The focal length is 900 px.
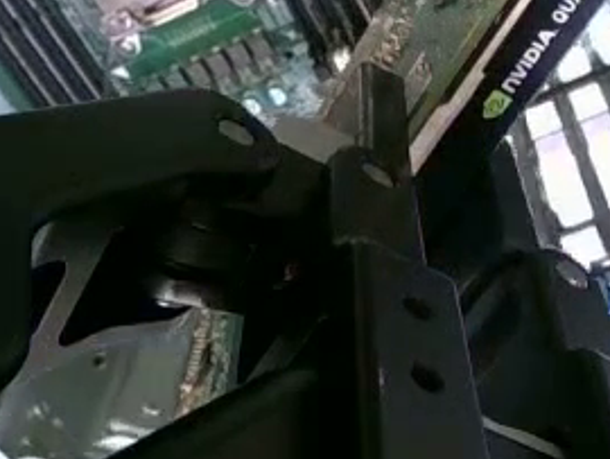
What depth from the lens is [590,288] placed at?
0.117 meters

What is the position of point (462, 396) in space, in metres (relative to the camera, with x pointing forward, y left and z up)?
(0.081, -0.014, -0.015)

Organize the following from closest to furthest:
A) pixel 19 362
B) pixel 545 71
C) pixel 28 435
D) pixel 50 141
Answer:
pixel 19 362, pixel 50 141, pixel 545 71, pixel 28 435

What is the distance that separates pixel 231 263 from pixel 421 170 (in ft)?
0.123

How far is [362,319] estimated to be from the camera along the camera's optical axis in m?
0.085

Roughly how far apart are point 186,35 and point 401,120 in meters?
0.266

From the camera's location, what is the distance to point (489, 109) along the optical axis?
127mm

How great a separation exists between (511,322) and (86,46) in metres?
0.313

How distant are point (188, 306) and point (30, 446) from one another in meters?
0.241

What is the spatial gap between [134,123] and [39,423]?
0.864 feet

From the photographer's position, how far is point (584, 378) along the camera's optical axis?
0.094 m

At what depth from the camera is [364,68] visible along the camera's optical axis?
14.3 centimetres

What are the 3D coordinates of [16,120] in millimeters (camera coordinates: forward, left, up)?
(91, 28, 11)

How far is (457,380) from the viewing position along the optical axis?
83 millimetres

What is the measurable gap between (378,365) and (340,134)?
0.057 meters

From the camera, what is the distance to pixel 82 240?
0.310 feet

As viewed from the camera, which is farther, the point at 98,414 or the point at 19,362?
the point at 98,414

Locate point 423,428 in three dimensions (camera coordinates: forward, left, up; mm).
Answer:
(75, -10, -17)

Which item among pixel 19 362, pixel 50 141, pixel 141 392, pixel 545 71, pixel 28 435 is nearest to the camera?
pixel 19 362

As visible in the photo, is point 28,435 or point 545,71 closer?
point 545,71

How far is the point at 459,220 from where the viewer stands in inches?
5.36

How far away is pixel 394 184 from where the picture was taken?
0.115 m

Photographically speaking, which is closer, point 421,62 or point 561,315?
point 561,315
